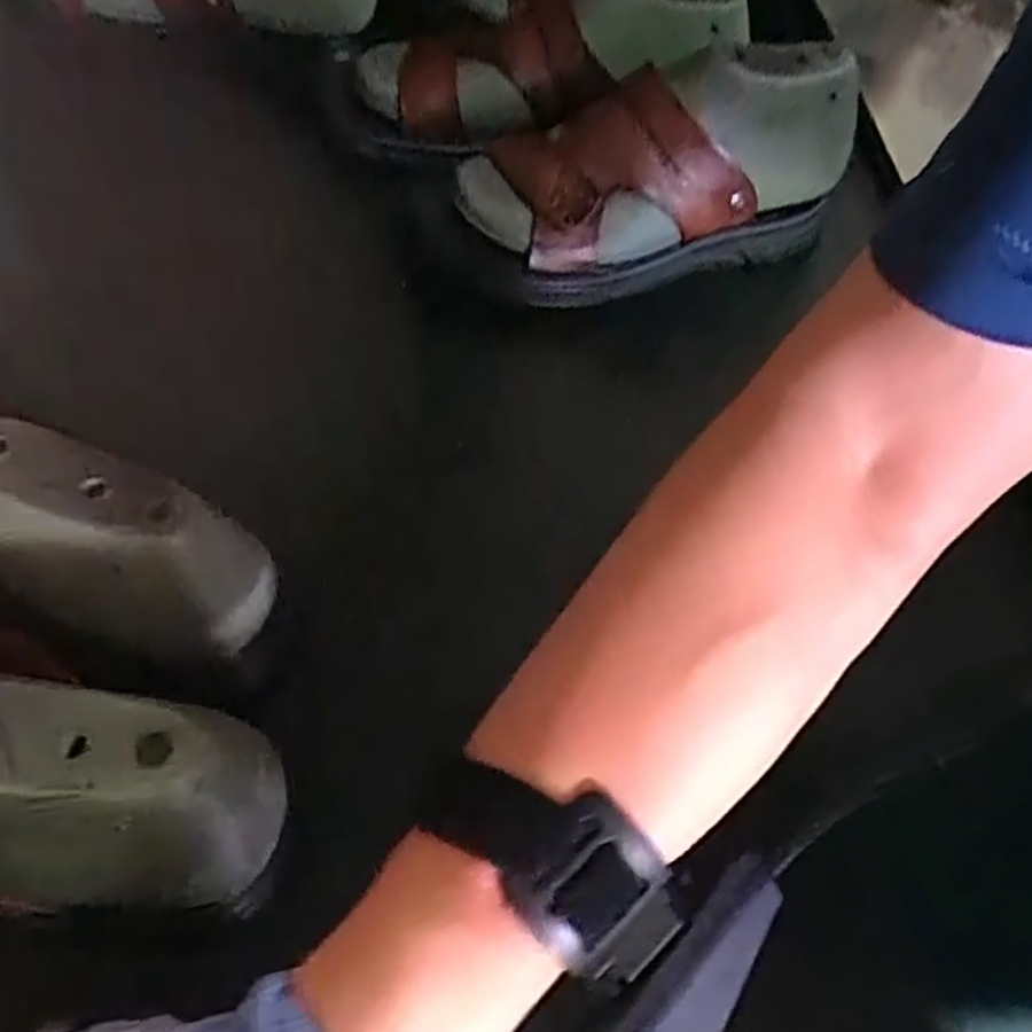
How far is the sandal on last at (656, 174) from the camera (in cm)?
58.6
